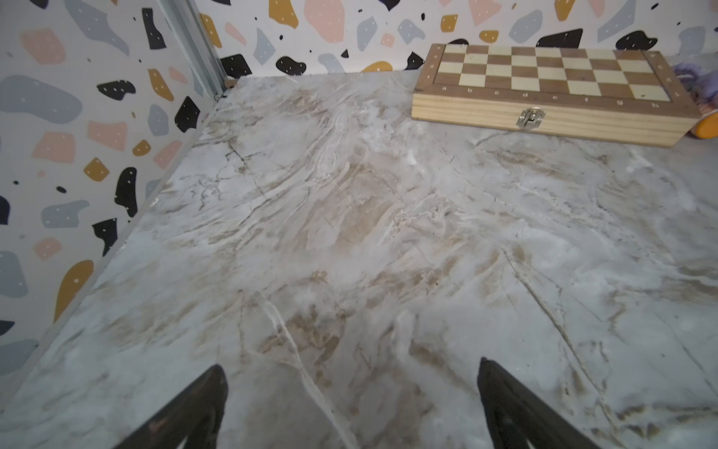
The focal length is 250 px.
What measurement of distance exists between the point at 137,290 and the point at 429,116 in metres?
0.31

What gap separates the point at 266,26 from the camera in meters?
0.40

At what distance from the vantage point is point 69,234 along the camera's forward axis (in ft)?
0.83

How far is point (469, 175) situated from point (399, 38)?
0.919ft

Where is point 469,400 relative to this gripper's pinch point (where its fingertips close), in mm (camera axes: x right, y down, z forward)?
(61, 37, 41)

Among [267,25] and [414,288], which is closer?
[414,288]

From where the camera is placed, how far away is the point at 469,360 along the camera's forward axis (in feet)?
0.48

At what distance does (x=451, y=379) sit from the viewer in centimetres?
14.2

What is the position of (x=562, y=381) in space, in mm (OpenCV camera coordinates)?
(113, 79, 137)

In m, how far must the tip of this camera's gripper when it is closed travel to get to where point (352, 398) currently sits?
0.06

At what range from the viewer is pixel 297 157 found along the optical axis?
26.8 centimetres

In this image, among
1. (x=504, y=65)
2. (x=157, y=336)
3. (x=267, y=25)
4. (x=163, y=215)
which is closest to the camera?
(x=157, y=336)

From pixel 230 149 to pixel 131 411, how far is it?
0.23 metres

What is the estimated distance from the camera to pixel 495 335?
15.3cm

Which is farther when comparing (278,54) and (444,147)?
(278,54)

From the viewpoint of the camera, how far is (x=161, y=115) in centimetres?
34.3

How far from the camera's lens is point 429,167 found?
242 millimetres

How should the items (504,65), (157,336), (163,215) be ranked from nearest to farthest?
(157,336)
(163,215)
(504,65)

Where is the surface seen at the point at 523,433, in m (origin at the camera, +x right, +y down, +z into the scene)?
(0.046, 0.053, 0.069)

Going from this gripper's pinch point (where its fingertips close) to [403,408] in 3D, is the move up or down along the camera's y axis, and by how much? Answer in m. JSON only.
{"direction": "down", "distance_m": 0.042}

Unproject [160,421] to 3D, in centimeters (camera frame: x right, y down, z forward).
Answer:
(-5.3, 4.9, 6.7)

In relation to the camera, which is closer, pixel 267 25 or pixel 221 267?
pixel 221 267

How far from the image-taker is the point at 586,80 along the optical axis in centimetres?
25.0

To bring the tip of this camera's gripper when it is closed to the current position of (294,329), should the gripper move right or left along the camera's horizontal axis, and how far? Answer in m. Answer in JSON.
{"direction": "left", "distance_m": 0.040}

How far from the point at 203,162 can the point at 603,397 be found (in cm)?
36.4

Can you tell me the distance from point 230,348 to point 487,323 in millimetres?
165

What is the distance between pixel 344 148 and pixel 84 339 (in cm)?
25.2
